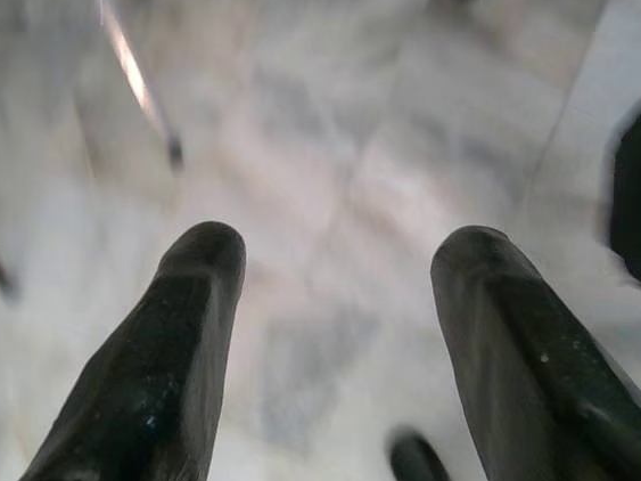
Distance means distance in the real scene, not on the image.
Input: Tell me how far it is between the spot at column 389, row 0 and the spot at column 57, row 48. Roughly is fine.
Output: About 64 centimeters.
Input: Tell me how far it is between the spot at column 101, row 270 and the spot at column 413, row 117. Roughly is fine.
Output: About 59 centimeters.
Input: Tell me how far it is between the spot at column 9, row 148 and the spot at column 419, row 13. Roughly is fine.
Output: About 80 centimeters.
Input: Is it the spot at column 101, row 270 or the spot at column 389, row 0 that's closer to the camera?
Output: The spot at column 101, row 270.
Input: Under 200 centimeters from the camera, the spot at column 57, row 48? Reply YES or NO.
Output: YES.
